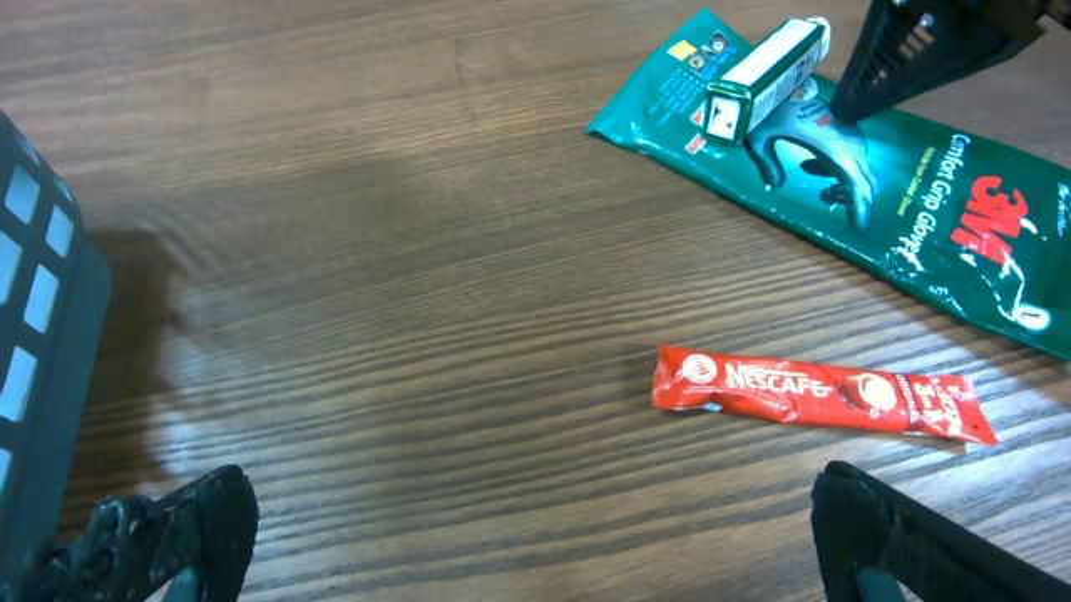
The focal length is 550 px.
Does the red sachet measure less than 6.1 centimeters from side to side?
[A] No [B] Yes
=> [B]
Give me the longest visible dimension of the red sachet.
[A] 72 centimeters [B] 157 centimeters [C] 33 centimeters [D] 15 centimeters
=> [D]
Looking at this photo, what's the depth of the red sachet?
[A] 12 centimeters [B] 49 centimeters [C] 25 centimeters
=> [C]
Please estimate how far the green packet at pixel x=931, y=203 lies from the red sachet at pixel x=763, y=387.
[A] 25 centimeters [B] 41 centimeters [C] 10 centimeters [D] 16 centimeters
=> [D]
